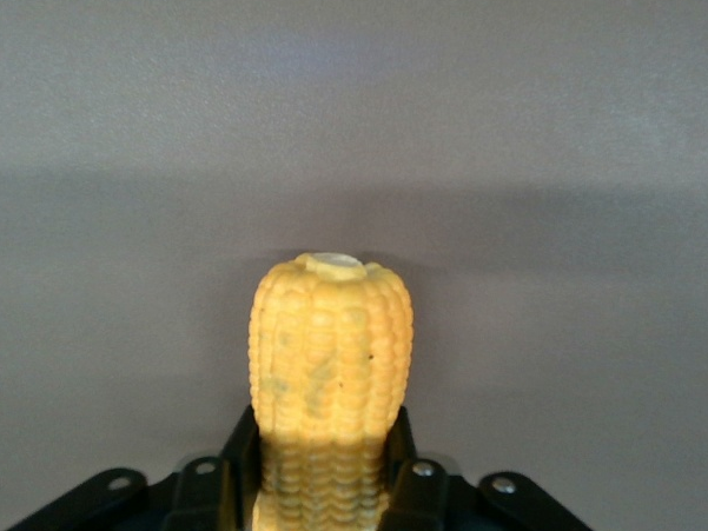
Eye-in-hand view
Relative to the camera, is pixel (603, 503) nearer than pixel (207, 468)? Reply YES or NO. NO
Relative to the camera, is pixel (245, 512) nearer than pixel (673, 137)? Reply YES or NO. YES
Relative to the camera, is pixel (374, 343) nearer than pixel (78, 227)? Reply YES or NO. YES
depth from camera for pixel (529, 46) 14.5 cm
How far is pixel (673, 137) from pixel (374, 343)? 12.2 cm
